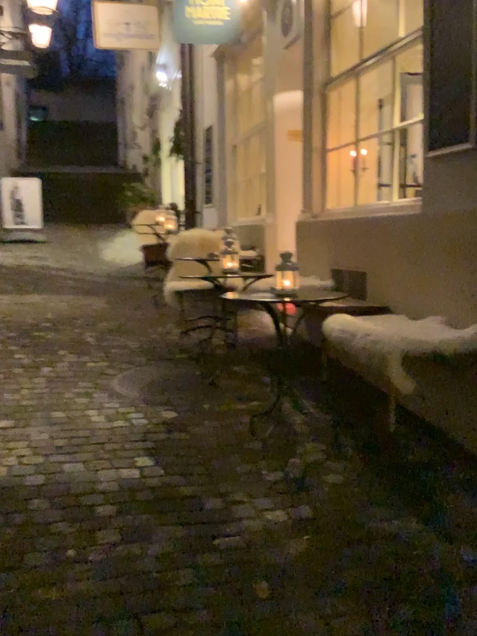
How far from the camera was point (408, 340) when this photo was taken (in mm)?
2989

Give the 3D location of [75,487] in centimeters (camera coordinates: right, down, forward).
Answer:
(-67, 70, 270)

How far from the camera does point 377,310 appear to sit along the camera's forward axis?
398 cm

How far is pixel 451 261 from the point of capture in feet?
10.4

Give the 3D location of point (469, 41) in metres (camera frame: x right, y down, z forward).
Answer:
(1.04, -1.24, 2.91)

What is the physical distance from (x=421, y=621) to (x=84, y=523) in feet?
3.96

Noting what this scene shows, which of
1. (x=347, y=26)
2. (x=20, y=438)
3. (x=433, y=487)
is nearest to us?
(x=433, y=487)

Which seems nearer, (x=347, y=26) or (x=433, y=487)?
(x=433, y=487)

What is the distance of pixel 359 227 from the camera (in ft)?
13.6

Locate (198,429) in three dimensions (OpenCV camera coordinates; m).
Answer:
(-0.21, 0.58, 3.43)

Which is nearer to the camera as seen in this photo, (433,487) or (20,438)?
(433,487)

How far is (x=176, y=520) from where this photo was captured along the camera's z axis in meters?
2.51

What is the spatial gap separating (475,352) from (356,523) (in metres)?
0.97

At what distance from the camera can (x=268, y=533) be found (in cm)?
246

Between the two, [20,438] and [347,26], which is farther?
[347,26]

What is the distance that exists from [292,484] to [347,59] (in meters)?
3.19

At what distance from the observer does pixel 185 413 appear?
364 cm

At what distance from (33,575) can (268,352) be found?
2865 millimetres

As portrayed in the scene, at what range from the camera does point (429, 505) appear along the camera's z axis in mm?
2612

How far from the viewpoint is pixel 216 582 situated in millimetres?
2157

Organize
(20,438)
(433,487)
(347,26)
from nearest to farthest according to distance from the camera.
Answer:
(433,487) < (20,438) < (347,26)

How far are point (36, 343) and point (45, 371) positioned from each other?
0.66m

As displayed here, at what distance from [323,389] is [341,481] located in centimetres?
113
